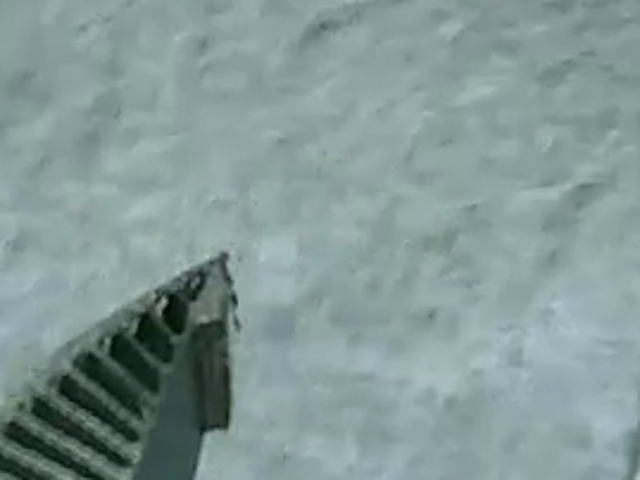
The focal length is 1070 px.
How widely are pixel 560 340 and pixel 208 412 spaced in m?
0.09

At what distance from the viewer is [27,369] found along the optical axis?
204 mm

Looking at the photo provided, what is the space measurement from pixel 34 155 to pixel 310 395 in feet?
0.25

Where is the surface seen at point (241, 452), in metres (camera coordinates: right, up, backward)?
(-0.014, -0.037, -0.192)

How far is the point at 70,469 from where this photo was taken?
98mm

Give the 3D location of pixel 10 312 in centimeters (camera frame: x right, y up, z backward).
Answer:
(-6.0, -1.4, -20.9)

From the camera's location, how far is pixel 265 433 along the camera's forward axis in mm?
192

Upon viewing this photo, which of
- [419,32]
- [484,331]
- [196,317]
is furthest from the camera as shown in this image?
[419,32]

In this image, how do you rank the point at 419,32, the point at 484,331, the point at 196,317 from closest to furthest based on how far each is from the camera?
1. the point at 196,317
2. the point at 484,331
3. the point at 419,32

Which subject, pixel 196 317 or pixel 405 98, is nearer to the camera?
pixel 196 317

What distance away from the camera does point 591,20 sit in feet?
0.68

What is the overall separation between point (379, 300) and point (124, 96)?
0.07 meters

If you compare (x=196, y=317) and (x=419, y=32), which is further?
(x=419, y=32)

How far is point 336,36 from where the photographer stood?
0.21m

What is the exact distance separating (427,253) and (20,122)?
9.0 centimetres

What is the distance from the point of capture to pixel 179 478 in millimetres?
113

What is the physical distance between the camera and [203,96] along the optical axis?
0.22 m

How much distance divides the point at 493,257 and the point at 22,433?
0.370 ft

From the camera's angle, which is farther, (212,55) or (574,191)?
(212,55)

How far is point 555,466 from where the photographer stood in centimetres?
18.2

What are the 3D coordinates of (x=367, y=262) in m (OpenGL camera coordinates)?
(0.009, -0.004, -0.199)

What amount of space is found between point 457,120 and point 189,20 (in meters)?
0.06

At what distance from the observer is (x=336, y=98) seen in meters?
0.21
